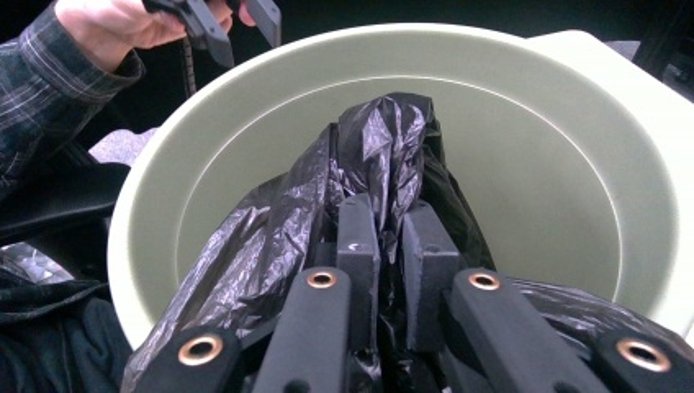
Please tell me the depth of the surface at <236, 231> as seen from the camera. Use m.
0.110
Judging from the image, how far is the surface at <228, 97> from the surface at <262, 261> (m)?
0.135
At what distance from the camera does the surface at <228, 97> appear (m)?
0.198
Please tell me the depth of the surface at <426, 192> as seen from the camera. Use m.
0.117
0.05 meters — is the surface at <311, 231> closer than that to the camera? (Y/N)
N
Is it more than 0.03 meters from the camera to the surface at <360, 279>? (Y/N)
Y
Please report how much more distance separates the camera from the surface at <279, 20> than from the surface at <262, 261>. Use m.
0.143
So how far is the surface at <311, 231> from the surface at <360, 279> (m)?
0.024
